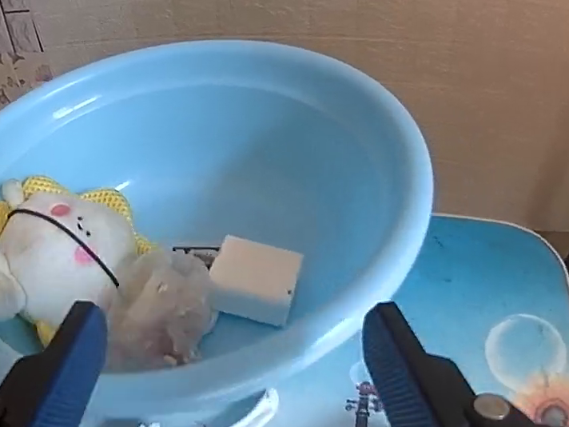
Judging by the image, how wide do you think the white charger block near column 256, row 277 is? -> 4.3 cm
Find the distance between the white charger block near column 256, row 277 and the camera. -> 24.3 cm
